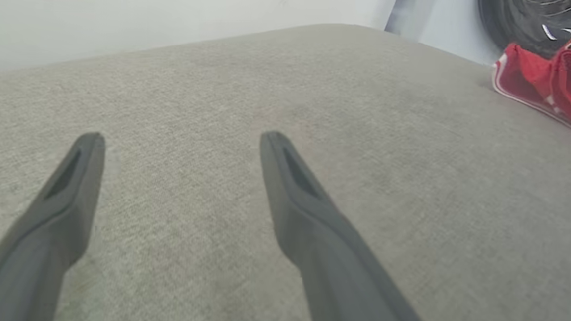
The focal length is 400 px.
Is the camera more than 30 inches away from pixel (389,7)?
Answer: yes
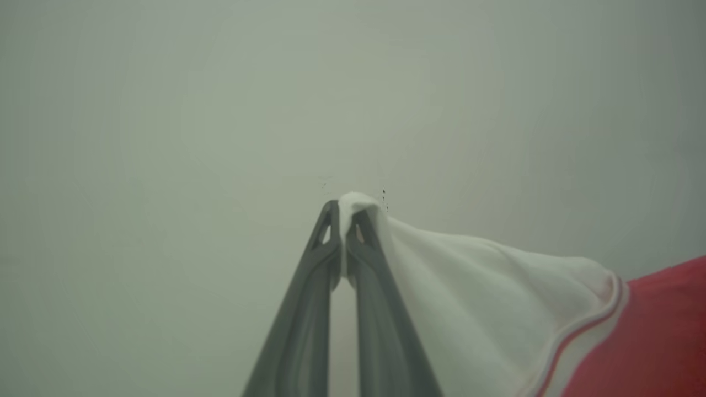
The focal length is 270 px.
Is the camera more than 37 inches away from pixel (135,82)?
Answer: no
